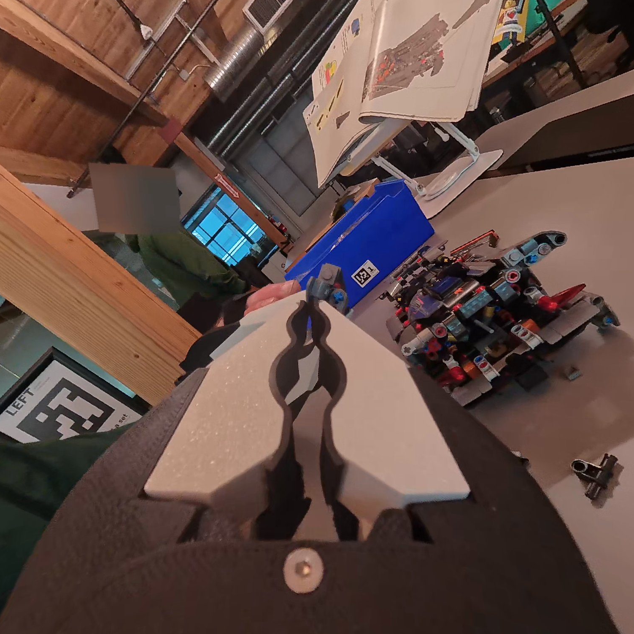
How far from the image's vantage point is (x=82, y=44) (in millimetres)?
3335

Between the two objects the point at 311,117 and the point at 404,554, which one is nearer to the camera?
the point at 404,554

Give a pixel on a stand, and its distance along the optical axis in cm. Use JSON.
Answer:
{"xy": [458, 176], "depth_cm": 68.6}

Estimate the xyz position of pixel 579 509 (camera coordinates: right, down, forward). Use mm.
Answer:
(127, 94, 163)

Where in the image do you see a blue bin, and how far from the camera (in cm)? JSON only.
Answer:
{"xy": [376, 246], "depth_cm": 57.6}

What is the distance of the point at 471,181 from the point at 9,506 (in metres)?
0.781

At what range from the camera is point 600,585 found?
139mm

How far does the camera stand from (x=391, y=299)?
336 mm

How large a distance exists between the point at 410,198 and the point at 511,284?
1.260 ft

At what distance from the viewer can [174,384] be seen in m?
0.855

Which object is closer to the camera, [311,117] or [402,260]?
[402,260]

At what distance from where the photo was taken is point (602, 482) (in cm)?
15.9

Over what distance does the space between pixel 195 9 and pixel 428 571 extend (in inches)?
210.20

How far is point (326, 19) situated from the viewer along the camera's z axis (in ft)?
16.551

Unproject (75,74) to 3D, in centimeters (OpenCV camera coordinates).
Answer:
(-240.6, -239.1, 346.6)

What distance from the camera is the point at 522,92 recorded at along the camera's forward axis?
288.8 cm

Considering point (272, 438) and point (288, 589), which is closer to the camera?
point (288, 589)

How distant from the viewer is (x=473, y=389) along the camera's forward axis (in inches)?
8.85

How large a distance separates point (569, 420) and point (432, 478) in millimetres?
184
